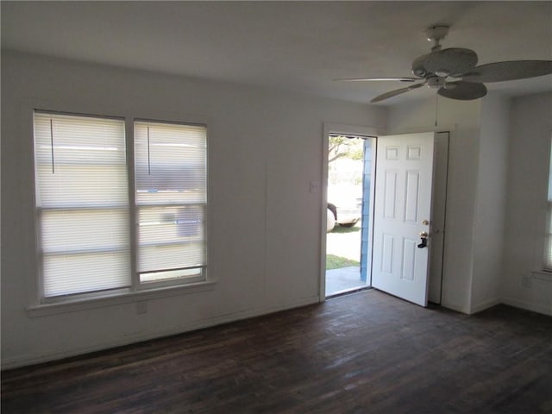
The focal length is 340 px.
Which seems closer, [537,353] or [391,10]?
[391,10]

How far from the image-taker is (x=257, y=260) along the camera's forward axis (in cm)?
370

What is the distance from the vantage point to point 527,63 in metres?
1.65

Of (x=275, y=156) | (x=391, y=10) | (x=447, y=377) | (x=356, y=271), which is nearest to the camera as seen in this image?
(x=391, y=10)

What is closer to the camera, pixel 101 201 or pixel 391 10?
pixel 391 10

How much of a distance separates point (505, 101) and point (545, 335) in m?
2.52

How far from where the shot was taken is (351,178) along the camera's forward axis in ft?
34.9

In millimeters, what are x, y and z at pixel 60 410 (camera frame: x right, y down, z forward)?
(-1393, 1315, 2215)

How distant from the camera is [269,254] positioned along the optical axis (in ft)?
12.4

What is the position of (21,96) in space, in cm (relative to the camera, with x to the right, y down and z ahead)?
(-191, -83, 257)

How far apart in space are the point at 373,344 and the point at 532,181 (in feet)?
8.70

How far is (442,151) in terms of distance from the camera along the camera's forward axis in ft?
13.0

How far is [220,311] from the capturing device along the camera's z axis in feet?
11.5

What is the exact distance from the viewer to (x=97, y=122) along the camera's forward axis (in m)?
2.87

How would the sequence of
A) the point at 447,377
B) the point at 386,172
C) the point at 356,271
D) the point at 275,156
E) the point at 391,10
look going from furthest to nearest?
1. the point at 356,271
2. the point at 386,172
3. the point at 275,156
4. the point at 447,377
5. the point at 391,10

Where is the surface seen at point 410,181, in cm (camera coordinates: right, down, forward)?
(160, -30, 408)

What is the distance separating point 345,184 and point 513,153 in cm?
648

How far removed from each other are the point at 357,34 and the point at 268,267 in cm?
247

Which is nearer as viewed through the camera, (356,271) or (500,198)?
(500,198)

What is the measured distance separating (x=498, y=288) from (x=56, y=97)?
5042 millimetres

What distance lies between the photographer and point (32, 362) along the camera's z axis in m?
2.72

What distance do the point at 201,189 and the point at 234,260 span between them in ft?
2.68

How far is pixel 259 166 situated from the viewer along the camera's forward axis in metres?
3.62
